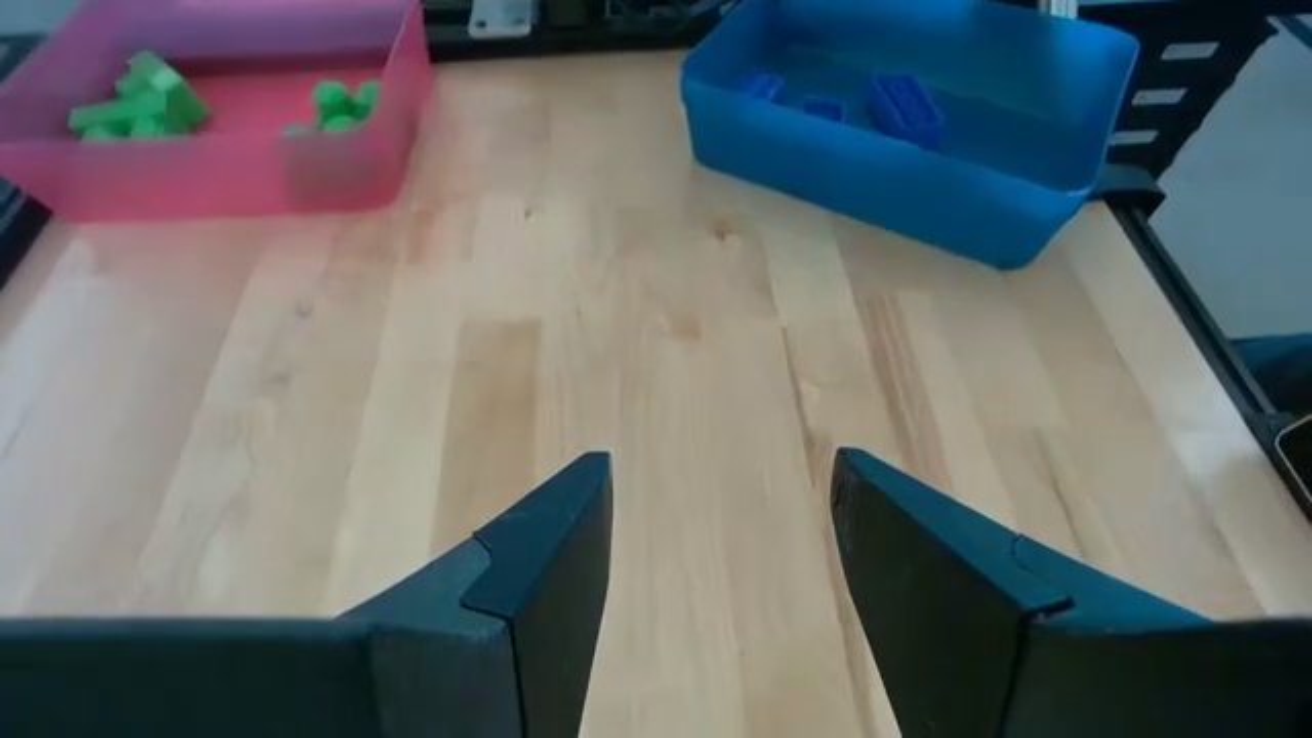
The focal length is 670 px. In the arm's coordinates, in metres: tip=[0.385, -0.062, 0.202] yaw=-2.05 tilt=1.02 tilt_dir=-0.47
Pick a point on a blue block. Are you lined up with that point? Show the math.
Blue block: at (905, 111)
Going straight down, the gripper lands at: (694, 732)
Error right in the picture ≈ 0.158 m
Error up in the picture ≈ 0.382 m
Picture right, in the arm's axes = (cos(yaw), sin(yaw)) = (cos(-2.05), sin(-2.05)) = (-0.461, -0.887)
Picture up, in the arm's axes = (-sin(yaw), cos(yaw)) = (0.887, -0.461)
Move = error right × picture right + error up × picture up = 0.158 × (-0.461, -0.887) + 0.382 × (0.887, -0.461) = (0.266, -0.316) m
Target = tip + move = (0.385, -0.062) + (0.266, -0.316) = (0.651, -0.378) m
Distance to move = √(0.266² + (-0.316)²) = 0.413 m
Lined up (within 0.02 m)? 0.413 ≥ 0.02, so no
